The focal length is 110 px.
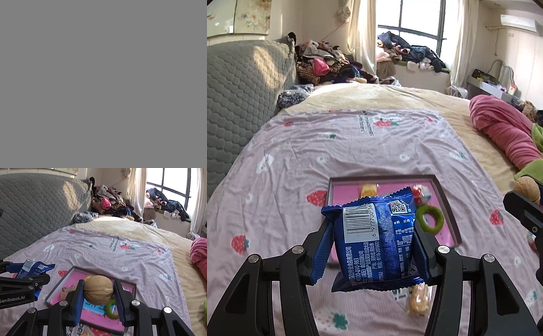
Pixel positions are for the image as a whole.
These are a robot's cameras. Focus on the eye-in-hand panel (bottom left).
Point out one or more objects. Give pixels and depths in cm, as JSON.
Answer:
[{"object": "walnut", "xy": [98, 290], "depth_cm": 10.3}]

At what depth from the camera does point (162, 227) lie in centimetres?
243.2

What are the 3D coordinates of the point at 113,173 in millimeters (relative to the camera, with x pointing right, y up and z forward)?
(255, 1936, 2135)

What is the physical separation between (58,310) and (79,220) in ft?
4.195

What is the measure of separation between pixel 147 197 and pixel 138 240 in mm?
2073

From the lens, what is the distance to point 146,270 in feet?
1.796

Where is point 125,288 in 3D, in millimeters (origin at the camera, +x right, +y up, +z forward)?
(94, -159, 445)

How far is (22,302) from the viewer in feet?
0.284

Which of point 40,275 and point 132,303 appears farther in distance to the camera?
point 40,275

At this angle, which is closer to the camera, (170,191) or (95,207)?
(95,207)

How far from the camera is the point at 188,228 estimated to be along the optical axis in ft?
7.095

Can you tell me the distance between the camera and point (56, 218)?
99.4cm

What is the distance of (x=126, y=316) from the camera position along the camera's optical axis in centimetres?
6.4

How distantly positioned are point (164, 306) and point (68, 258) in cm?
54.4

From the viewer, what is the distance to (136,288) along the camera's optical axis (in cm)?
41.2

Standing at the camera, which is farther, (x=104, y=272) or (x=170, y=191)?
(x=170, y=191)

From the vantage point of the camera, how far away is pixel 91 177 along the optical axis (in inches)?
68.75

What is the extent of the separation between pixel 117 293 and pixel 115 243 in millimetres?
718
